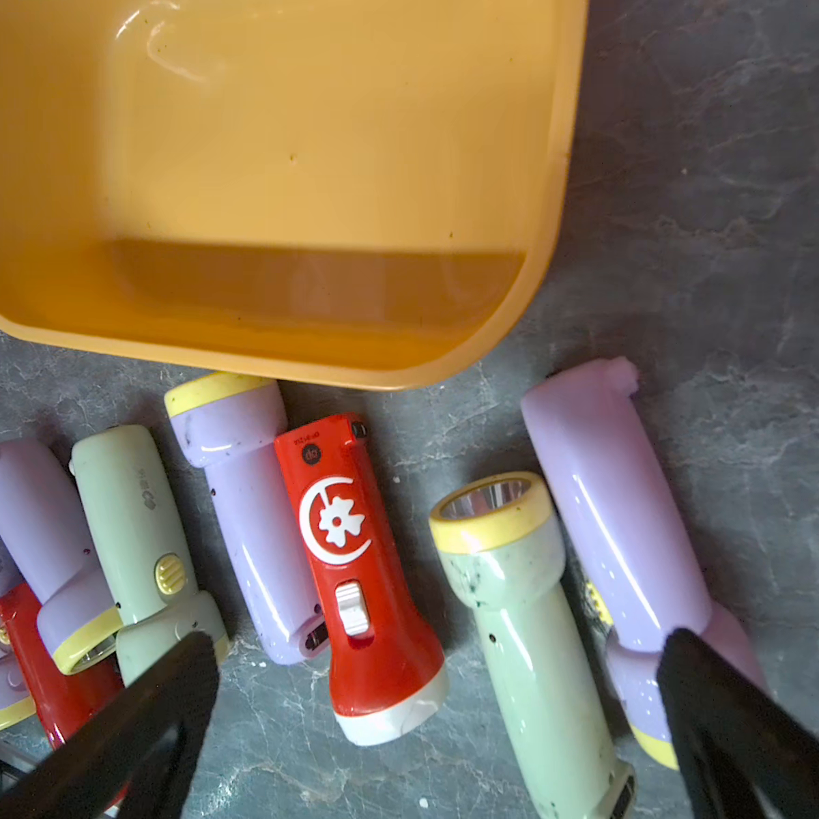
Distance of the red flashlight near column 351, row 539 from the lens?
That's 0.183m.
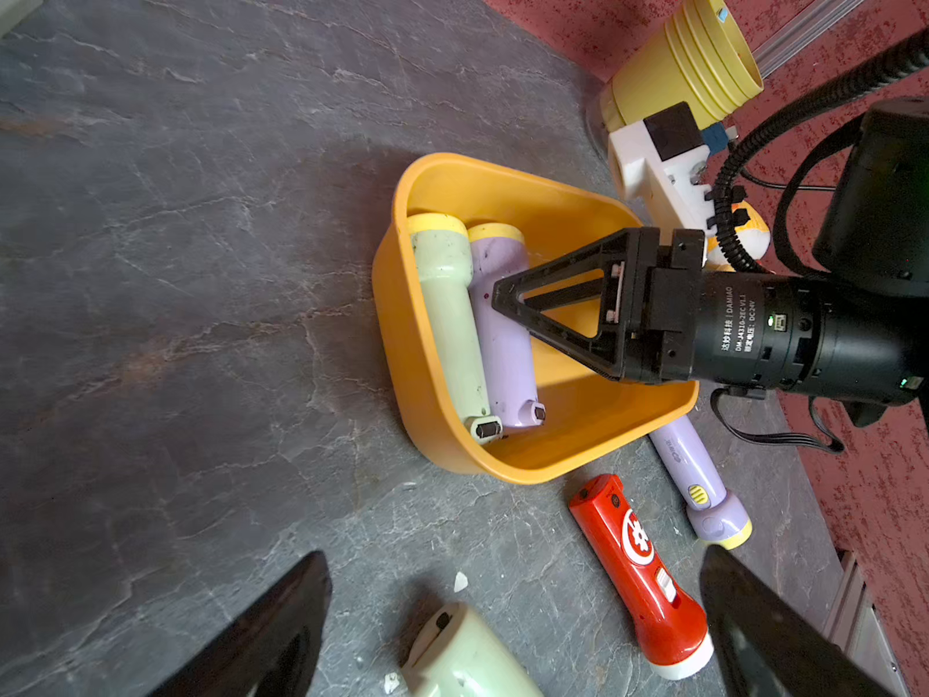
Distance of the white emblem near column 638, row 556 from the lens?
That's 0.251m.
